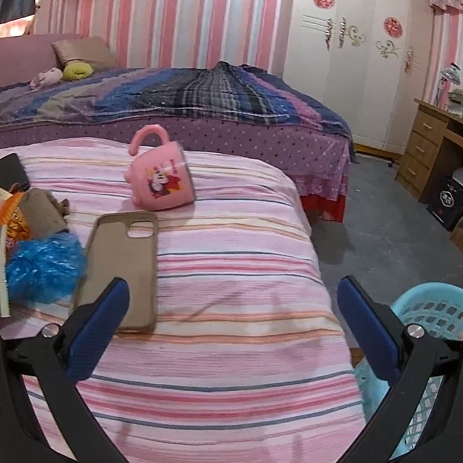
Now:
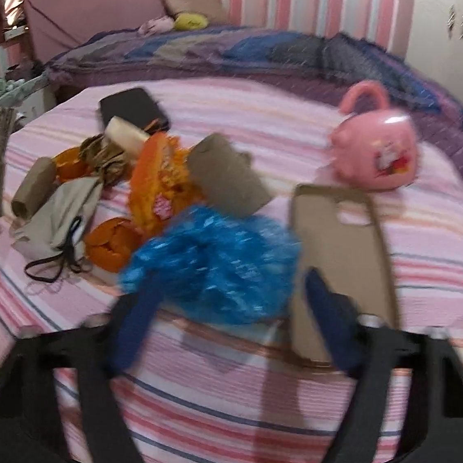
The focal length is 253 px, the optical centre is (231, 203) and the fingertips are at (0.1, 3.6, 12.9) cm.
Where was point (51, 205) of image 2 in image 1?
out of view
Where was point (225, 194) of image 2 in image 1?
[37, 230]
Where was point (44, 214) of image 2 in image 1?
out of view
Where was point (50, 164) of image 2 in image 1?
out of view
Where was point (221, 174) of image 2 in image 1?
[36, 216]
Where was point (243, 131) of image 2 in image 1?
[76, 181]
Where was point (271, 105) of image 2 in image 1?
[104, 156]
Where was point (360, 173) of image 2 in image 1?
[143, 198]
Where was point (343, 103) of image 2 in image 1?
[130, 147]
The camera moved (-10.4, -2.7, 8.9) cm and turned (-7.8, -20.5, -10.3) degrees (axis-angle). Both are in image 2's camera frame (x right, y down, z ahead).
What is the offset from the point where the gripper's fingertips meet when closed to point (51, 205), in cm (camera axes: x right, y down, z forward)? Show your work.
Match in image 1: out of view, so can't triangulate
Depth by eye ≈ 17.9 cm
Right of the camera ≈ -15.7 cm
Down from the camera ≈ 0.2 cm
From the fingertips = (right, down, depth) − fingertips = (-15.7, 0.2, 17.9) − (0.1, 3.6, 12.9) = (-15.8, -3.4, 5.0) cm
If I closed now, would that point be between the fingertips? no
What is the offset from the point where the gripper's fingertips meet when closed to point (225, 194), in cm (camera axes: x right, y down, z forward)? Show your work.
Match in image 1: (37, 230)
Lens distortion: too large to triangulate
Depth by eye ≈ 15.1 cm
Right of the camera = (x − centre x) × depth ÷ focal length = (225 − 231) × 15.1 ÷ 253 = -0.4 cm
Down from the camera = (y − centre y) × depth ÷ focal length = (194 − 203) × 15.1 ÷ 253 = -0.5 cm
From the fingertips = (right, down, depth) − fingertips = (-0.4, -0.5, 15.1) − (0.1, 3.6, 12.9) = (-0.5, -4.1, 2.2) cm
If I closed now, would that point be between the fingertips? no
